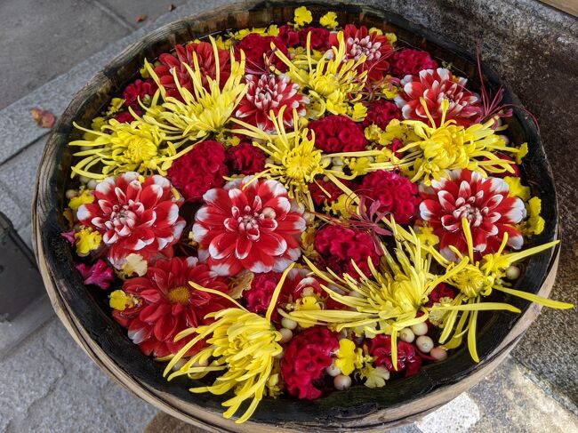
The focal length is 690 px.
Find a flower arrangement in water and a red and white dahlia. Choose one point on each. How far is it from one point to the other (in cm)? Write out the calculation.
Flower arrangement in water: pixel (301, 209), depth ≈ 63.7 cm
Red and white dahlia: pixel (169, 303), depth ≈ 59.2 cm
Gap across the image ≈ 14.1 cm
Depth gap = 63.7 - 59.2 = 4.5 cm
Straight-line distance = √(gap across the image² + depth gap²) = √(14.1² + 4.5²) = 14.8 cm
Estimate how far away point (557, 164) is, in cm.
74.9
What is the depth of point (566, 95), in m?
0.70
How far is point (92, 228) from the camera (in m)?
0.62
